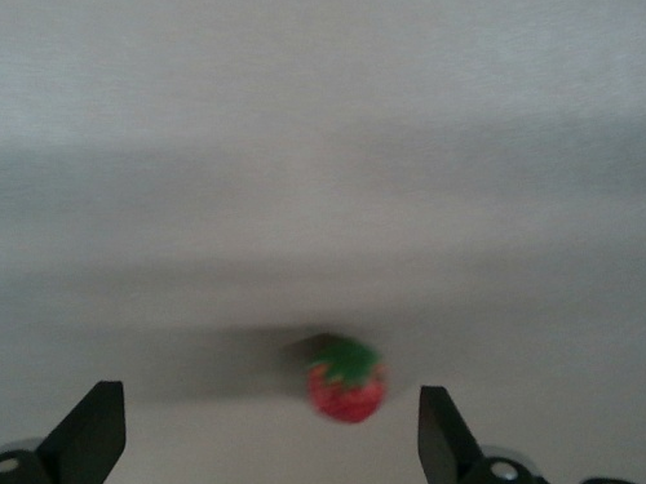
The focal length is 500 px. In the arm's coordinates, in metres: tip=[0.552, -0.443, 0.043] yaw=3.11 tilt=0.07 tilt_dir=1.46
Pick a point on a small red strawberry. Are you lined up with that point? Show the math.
Small red strawberry: pixel (346, 374)
Going straight down, the gripper lands at: (280, 354)
Offset right in the image ~ 0.026 m
Offset up in the image ~ 0.002 m
Image right, in the arm's axes = (cos(yaw), sin(yaw)) = (cos(3.11), sin(3.11)) = (-1.000, 0.032)
Image up, in the arm's axes = (-sin(yaw), cos(yaw)) = (-0.032, -1.000)
Move = offset right * image right + offset up * image up = 0.026 * (-1.000, 0.032) + 0.002 * (-0.032, -1.000) = (-0.026, -0.001) m
Goal = tip + move = (0.552, -0.443) + (-0.026, -0.001) = (0.526, -0.444) m
Length of the move = sqrt((-0.026)**2 + (-0.001)**2) = 0.026 m
Lined up (within 0.02 m)? 0.026 >= 0.02, so no
